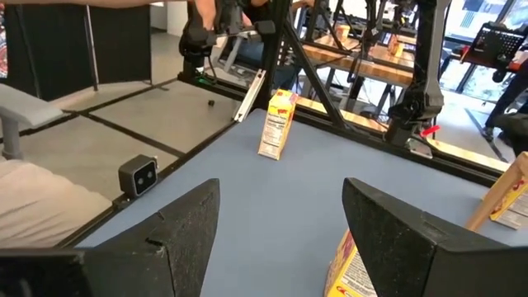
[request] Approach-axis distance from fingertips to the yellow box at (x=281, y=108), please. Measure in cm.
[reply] 38.4 centimetres or so.
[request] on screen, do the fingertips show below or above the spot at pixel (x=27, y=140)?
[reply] The fingertips appear below the spot at pixel (x=27, y=140) in the image.
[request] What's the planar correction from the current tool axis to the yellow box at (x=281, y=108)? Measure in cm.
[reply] It's 2.3 centimetres to the right and 5.2 centimetres down in the gripper's frame.
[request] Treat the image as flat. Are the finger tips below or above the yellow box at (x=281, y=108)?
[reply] In the image, the finger tips are below the yellow box at (x=281, y=108).
